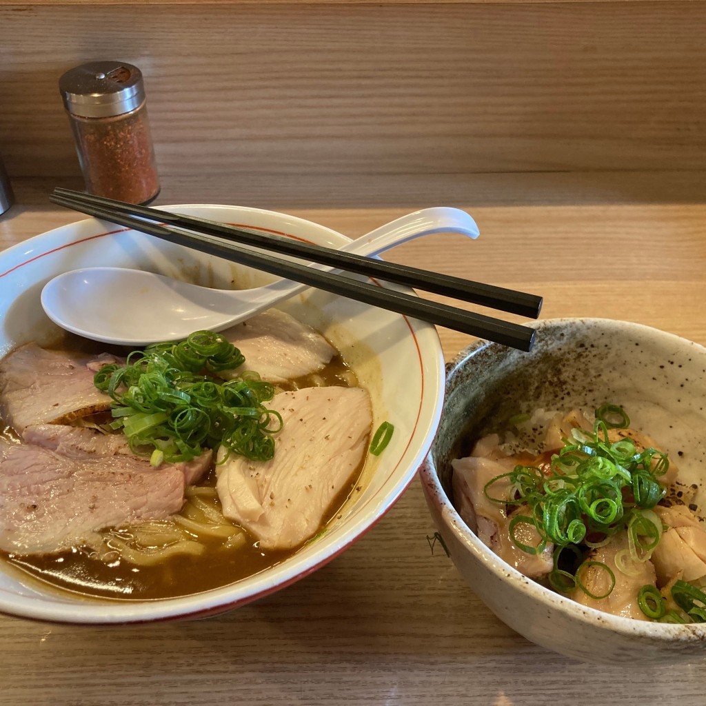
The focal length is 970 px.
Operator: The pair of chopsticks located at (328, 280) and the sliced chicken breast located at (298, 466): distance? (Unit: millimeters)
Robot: 78
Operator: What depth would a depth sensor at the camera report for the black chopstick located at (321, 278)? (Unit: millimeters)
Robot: 402
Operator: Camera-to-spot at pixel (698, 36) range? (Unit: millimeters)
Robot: 571
